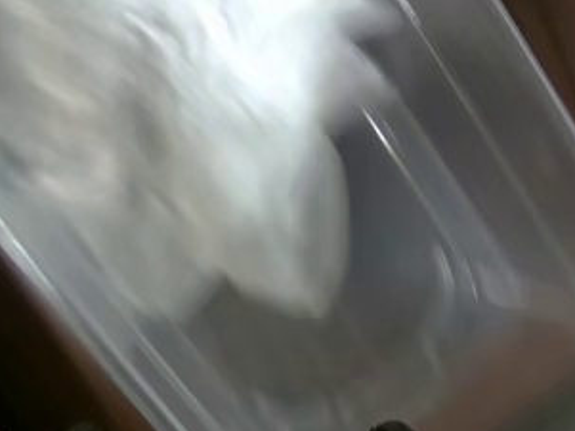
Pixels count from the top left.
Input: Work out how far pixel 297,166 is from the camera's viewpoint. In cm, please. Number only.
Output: 25.9
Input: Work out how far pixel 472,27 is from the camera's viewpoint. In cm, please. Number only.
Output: 27.6
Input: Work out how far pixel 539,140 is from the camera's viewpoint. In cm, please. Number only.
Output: 28.7
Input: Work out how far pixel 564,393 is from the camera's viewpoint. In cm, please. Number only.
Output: 29.7
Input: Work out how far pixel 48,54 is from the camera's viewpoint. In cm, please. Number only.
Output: 22.9
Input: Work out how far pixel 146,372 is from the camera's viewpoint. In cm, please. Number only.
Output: 24.9
